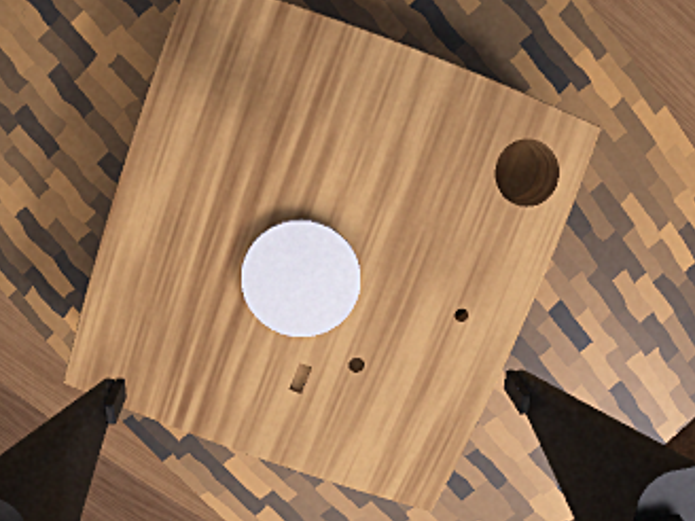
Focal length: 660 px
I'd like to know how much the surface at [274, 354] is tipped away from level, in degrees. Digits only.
0
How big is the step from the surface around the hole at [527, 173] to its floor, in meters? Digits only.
0.03
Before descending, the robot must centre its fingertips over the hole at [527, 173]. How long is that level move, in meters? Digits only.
0.10
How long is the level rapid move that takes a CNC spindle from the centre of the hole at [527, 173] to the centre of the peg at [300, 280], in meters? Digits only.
0.10
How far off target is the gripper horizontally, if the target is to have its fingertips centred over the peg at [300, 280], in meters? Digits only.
0.01
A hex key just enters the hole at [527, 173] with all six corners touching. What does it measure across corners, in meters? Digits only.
0.03
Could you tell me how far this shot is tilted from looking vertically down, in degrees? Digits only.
12
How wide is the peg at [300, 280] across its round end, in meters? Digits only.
0.05
